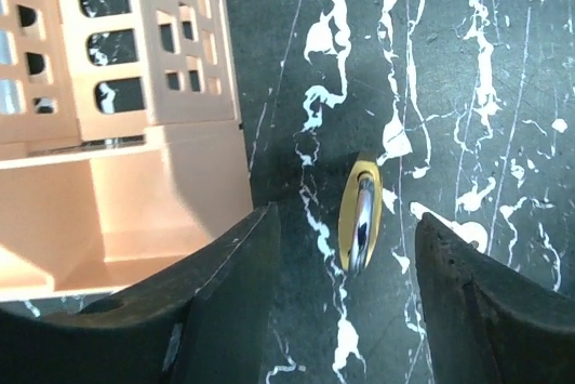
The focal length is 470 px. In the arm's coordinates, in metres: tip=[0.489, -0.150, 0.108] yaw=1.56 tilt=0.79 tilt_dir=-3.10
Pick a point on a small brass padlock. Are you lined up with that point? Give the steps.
Small brass padlock: at (360, 217)
Going straight down, the gripper lands at: (350, 193)
Error right in the image ≈ 0.005 m
Error up in the image ≈ -0.005 m
Image right, in the arm's axes = (cos(yaw), sin(yaw)) = (cos(1.56), sin(1.56)) = (0.011, 1.000)
Image up, in the arm's axes = (-sin(yaw), cos(yaw)) = (-1.000, 0.011)
Move = error right × image right + error up × image up = 0.005 × (0.011, 1.000) + (-0.005) × (-1.000, 0.011) = (0.005, 0.005) m
Goal = tip + move = (0.489, -0.150) + (0.005, 0.005) = (0.494, -0.145) m
Distance to move = √(0.005² + 0.005²) = 0.007 m
Lined up (within 0.02 m)? 0.007 < 0.02, so yes
